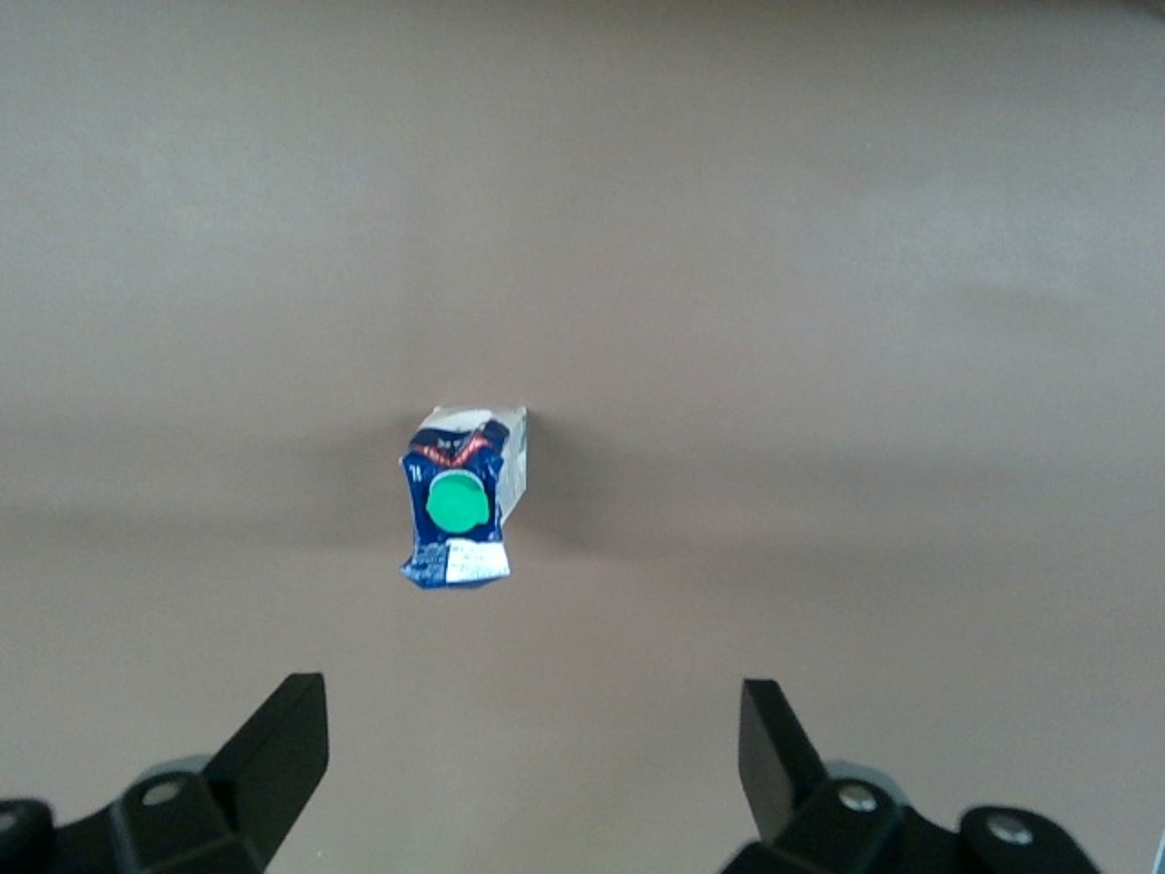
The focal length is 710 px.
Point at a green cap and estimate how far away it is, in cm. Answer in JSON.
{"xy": [459, 505], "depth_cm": 39.8}
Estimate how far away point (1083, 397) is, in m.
0.590
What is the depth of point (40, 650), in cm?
59.7
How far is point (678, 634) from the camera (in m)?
0.620
